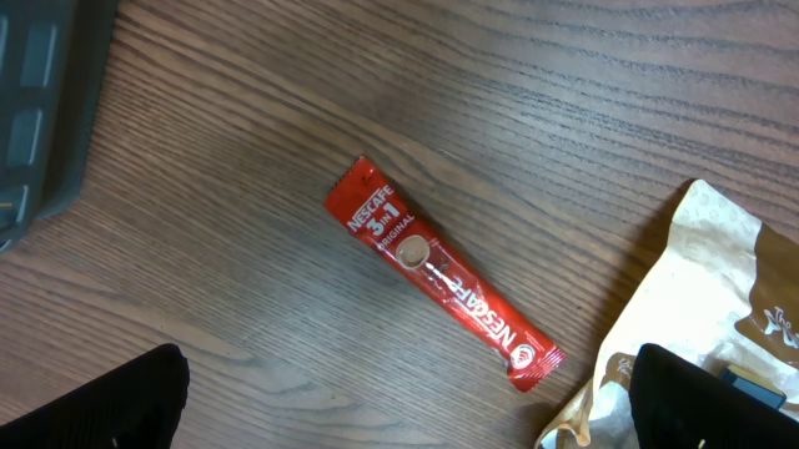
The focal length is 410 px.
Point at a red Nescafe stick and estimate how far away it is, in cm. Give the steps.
Position in the image: (365, 203)
Edge pixels: (342, 179), (543, 378)
Size in the image = √((543 − 342)² + (378 − 179)²) = 283 px
Physical size ≈ 15.5 cm
Distance = focal length × physical size / size in the image = 410 × 15.5 / 283 = 22.5 cm
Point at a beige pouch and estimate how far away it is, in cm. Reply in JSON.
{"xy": [712, 307], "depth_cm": 18.6}
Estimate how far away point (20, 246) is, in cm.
24.5
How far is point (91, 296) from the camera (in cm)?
25.1
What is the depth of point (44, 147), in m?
0.182
